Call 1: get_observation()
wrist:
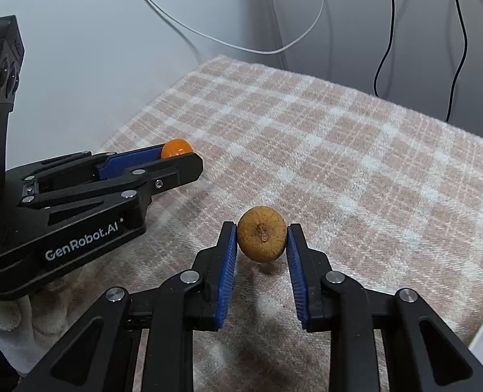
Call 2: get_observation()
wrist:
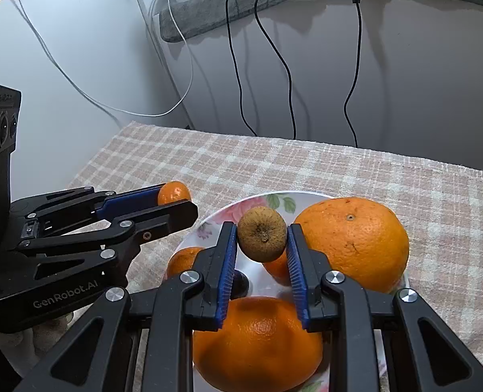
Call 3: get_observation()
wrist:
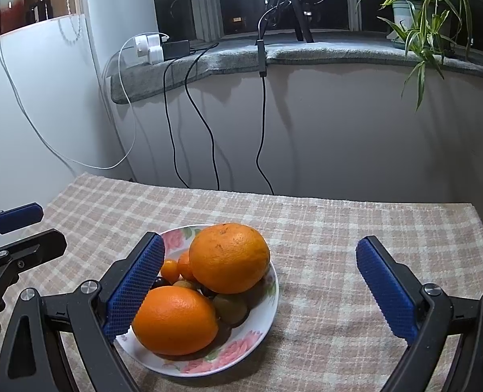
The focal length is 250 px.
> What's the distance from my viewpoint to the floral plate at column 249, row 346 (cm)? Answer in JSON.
{"value_cm": 17.6}
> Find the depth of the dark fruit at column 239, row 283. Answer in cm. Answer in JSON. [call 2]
{"value_cm": 18.0}
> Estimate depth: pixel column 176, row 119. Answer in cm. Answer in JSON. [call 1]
{"value_cm": 24.8}
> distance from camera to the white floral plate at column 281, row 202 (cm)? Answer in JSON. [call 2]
{"value_cm": 20.8}
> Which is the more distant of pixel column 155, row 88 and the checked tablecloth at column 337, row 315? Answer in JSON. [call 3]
{"value": "pixel column 155, row 88"}
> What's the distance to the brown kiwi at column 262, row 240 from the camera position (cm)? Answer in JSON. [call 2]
{"value_cm": 11.1}
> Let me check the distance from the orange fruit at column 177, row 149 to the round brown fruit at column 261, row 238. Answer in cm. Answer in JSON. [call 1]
{"value_cm": 9.0}
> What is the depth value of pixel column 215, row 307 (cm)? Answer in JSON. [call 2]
{"value_cm": 7.5}
